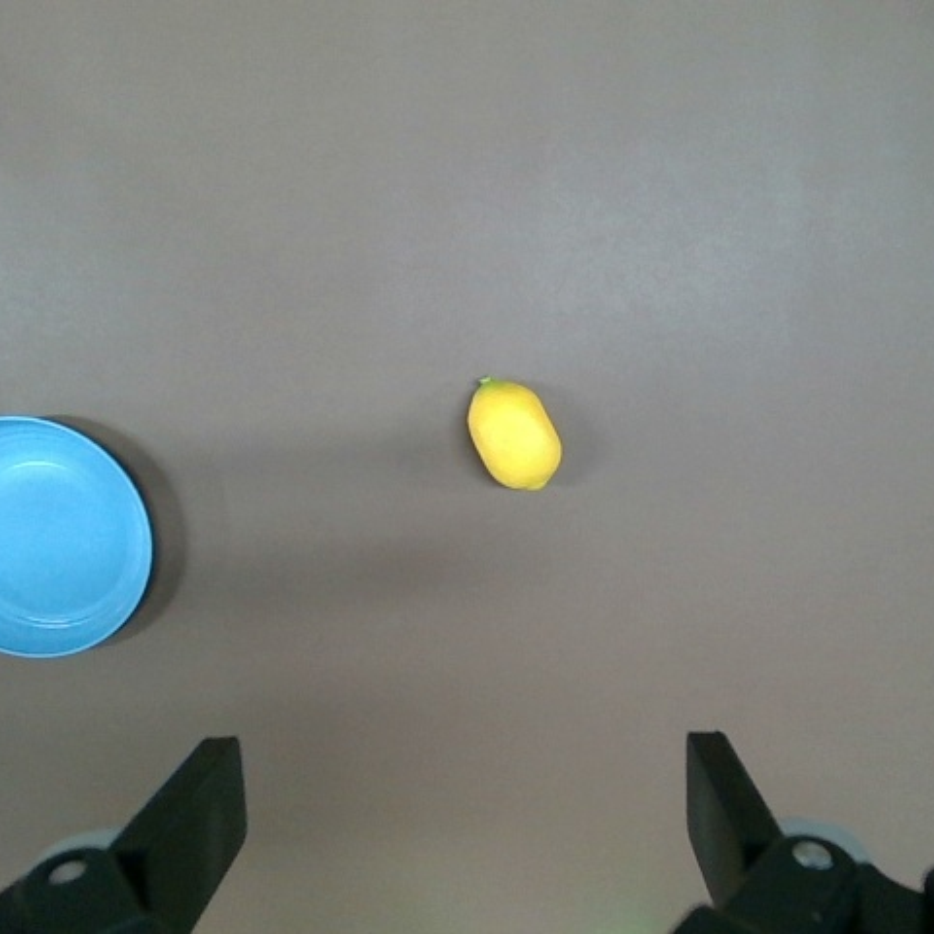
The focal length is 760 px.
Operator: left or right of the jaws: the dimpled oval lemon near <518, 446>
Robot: right
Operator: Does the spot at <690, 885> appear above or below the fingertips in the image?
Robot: below
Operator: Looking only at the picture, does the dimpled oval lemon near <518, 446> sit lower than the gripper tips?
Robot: no
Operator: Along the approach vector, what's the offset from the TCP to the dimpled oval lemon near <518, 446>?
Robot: 0.384 m
